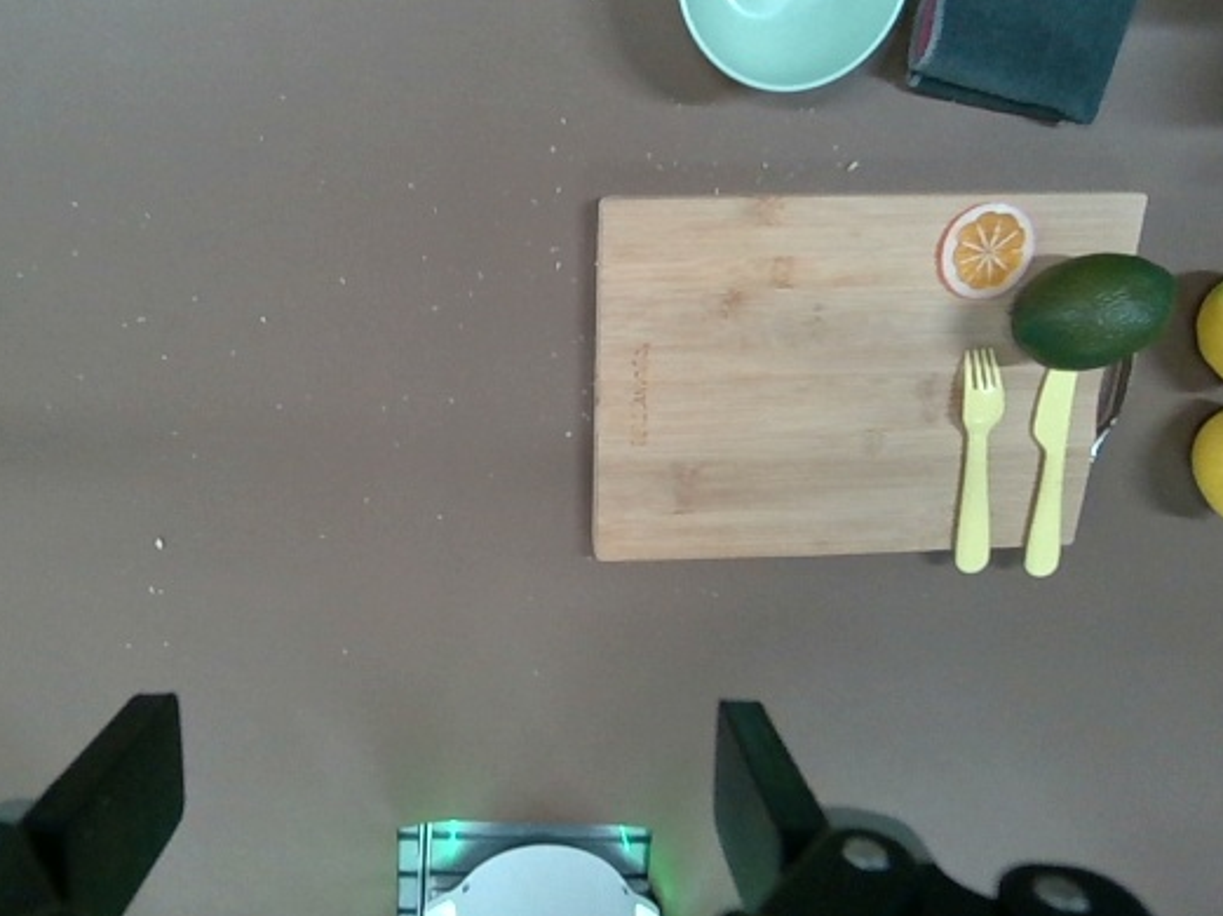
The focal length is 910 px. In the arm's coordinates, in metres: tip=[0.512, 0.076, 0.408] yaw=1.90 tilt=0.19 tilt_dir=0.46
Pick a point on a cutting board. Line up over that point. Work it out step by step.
Cutting board: at (780, 334)
Where the gripper would land: (475, 286)
Gap right in the image ≈ 0.186 m
Gap up in the image ≈ -0.030 m
Image right, in the arm's axes = (cos(yaw), sin(yaw)) = (cos(1.90), sin(1.90)) = (-0.323, 0.946)
Image up, in the arm's axes = (-sin(yaw), cos(yaw)) = (-0.946, -0.323)
Move = gap right · image right + gap up · image up = 0.186 · (-0.323, 0.946) + (-0.030) · (-0.946, -0.323) = (-0.032, 0.186) m
Target = tip + move = (0.512, 0.076) + (-0.032, 0.186) = (0.480, 0.262) m
Length of the move = √((-0.032)² + 0.186²) = 0.189 m
Lined up to begin with (within 0.02 m)? 0.189 ≥ 0.02, so no
